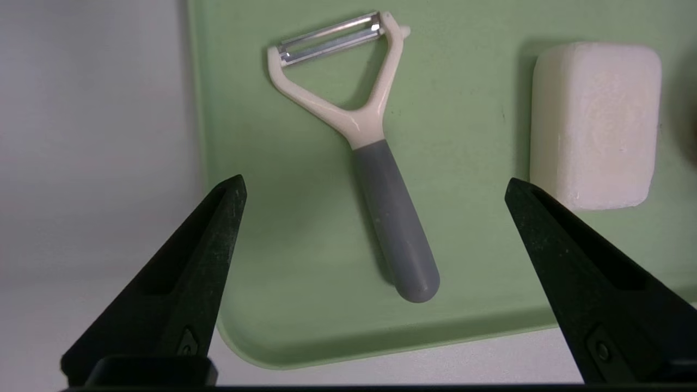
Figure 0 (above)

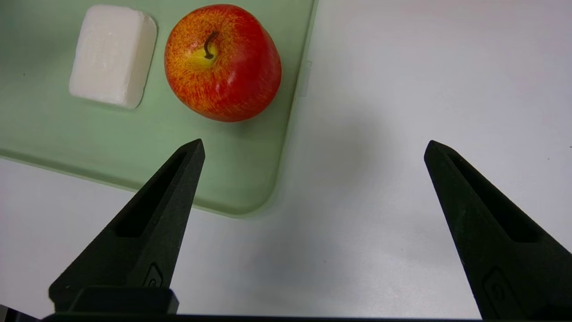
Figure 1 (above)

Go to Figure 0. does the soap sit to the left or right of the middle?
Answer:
Right
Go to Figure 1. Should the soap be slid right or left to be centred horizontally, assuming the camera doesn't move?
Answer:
Right
